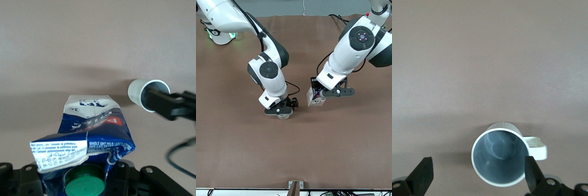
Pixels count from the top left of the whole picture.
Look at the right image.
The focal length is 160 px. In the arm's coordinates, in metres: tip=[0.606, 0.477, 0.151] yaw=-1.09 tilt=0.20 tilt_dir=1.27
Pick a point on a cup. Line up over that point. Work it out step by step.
Cup: at (499, 158)
Where the gripper would land: (493, 135)
Offset right in the picture ≈ 0.011 m
Offset up in the picture ≈ -0.040 m
Picture right, in the arm's axes = (cos(yaw), sin(yaw)) = (cos(-1.09), sin(-1.09)) = (0.462, -0.887)
Picture up, in the arm's axes = (-sin(yaw), cos(yaw)) = (0.887, 0.462)
Move = offset right × picture right + offset up × picture up = 0.011 × (0.462, -0.887) + (-0.040) × (0.887, 0.462) = (-0.030, -0.028) m
Target = tip + move = (0.606, 0.477) + (-0.030, -0.028) = (0.576, 0.449) m
Distance to move = √((-0.030)² + (-0.028)²) = 0.041 m
Lined up already (within 0.02 m)? 0.041 ≥ 0.02, so no
